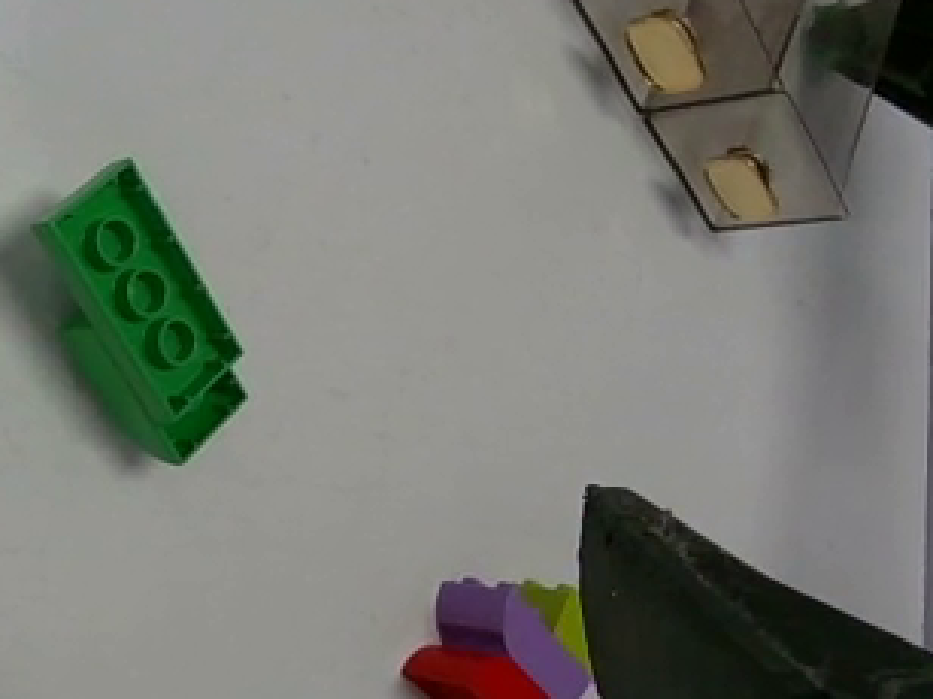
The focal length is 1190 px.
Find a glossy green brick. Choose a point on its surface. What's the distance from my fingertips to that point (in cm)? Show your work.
Where the fingertips would meet: pixel (255, 512), depth ≈ 14.9 cm
Glossy green brick: pixel (156, 319), depth ≈ 32.2 cm
Ahead = object depth − fingertip depth = 32.2 − 14.9 = 17.3 cm
Right of the fingertips ≈ -3.3 cm
Down from the fingertips ≈ -3.3 cm
Distance = √(ahead² + right² + down²) = √(17.3² + (-3.3)² + (-3.3)²) = 17.9 cm
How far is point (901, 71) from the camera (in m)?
0.61
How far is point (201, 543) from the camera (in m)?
0.36
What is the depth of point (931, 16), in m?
0.60
